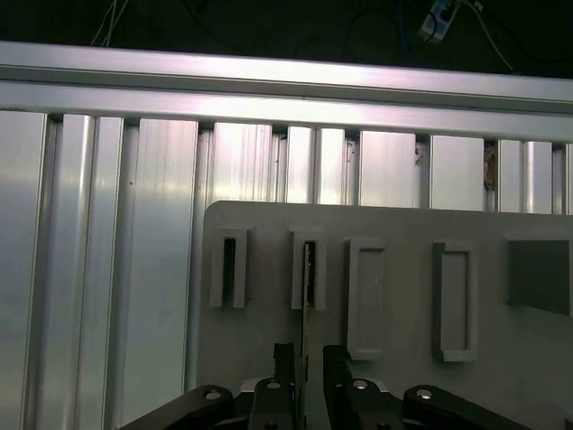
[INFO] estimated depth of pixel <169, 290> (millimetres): 186
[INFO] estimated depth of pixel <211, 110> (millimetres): 195
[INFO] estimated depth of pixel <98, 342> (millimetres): 182
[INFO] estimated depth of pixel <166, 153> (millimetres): 193
